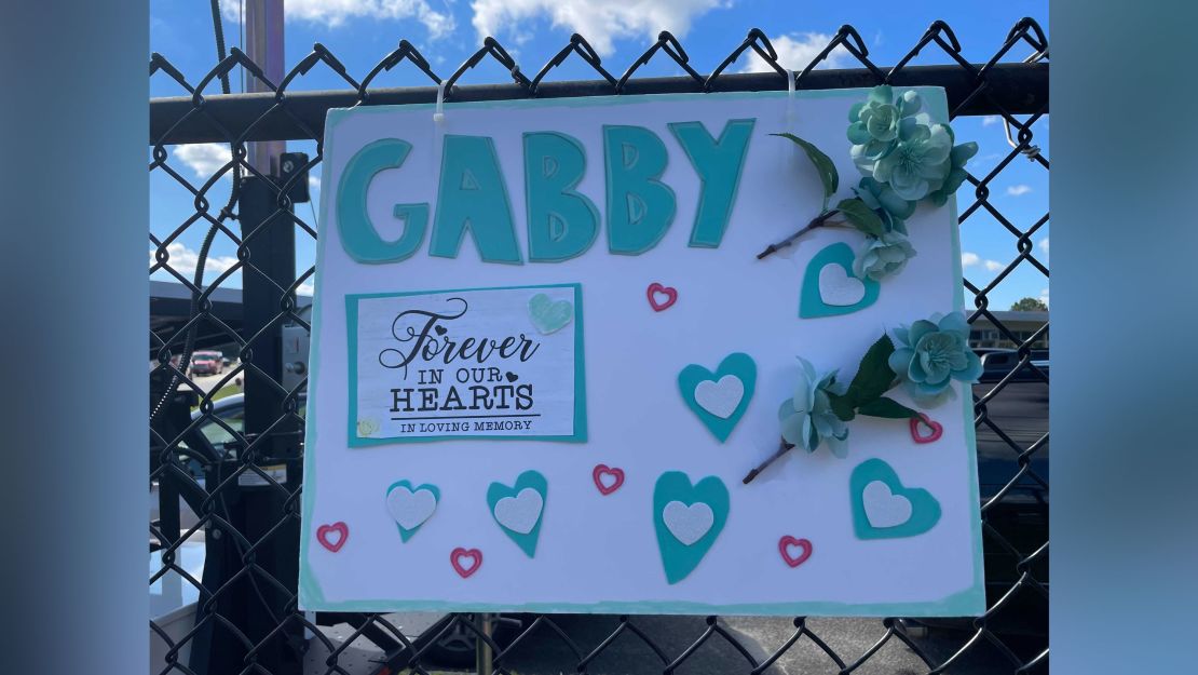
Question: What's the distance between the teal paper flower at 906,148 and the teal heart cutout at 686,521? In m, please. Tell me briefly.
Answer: roughly 0.423 metres

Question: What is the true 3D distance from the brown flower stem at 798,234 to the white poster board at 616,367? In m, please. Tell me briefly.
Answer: About 0.230 metres.

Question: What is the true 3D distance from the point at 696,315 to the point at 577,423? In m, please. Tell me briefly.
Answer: approx 0.163 metres

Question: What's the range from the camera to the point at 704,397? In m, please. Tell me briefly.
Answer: The point at 704,397 sits about 0.895 metres away.

